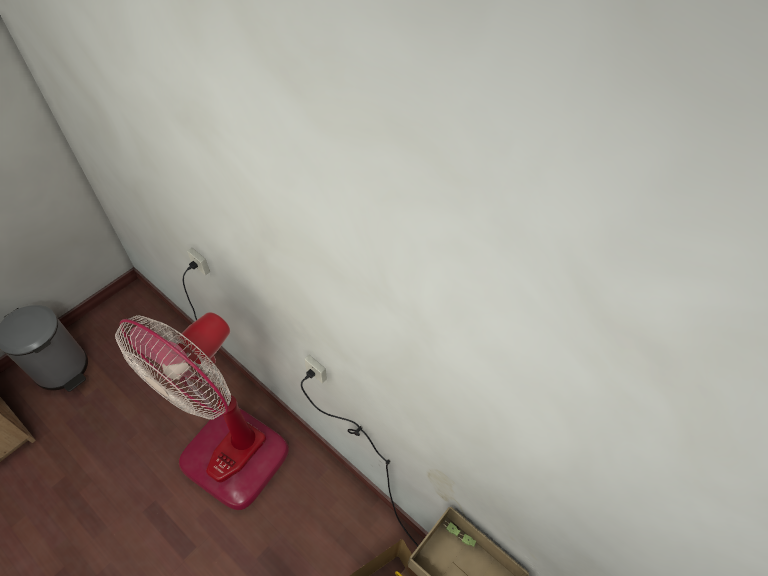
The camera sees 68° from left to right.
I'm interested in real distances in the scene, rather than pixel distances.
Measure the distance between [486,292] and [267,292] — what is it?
0.976 metres

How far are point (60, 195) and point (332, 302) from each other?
1.647 metres

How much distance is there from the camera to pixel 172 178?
5.748ft

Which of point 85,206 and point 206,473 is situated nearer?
point 206,473

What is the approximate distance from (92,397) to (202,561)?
953 millimetres

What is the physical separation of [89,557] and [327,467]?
1.000 m

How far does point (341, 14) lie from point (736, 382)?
744 mm

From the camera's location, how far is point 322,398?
2.131 metres

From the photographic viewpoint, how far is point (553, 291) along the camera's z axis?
88.2 centimetres

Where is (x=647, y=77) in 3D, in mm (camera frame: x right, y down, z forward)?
(270, -216, 582)

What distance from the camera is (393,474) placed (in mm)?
2113

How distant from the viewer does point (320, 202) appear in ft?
3.971

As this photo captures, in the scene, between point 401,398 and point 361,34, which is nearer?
point 361,34

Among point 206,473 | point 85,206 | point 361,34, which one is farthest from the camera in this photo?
point 85,206

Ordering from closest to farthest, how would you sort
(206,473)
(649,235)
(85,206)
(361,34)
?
(649,235)
(361,34)
(206,473)
(85,206)

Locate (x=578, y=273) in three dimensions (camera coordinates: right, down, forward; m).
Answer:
(0.281, -0.021, 0.821)

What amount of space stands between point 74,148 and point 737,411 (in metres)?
2.467

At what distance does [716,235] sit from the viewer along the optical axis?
2.093 feet

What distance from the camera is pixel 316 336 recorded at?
68.90 inches

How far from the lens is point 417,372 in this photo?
4.624 ft

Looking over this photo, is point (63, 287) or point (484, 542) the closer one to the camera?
point (484, 542)

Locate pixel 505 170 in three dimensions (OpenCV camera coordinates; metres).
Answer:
(0.170, -0.164, 0.794)

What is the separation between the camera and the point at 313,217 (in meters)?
1.275
